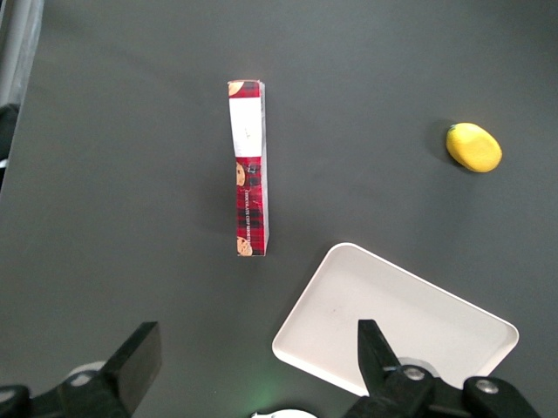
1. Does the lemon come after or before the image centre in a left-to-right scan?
after
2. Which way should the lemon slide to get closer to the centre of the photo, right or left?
left
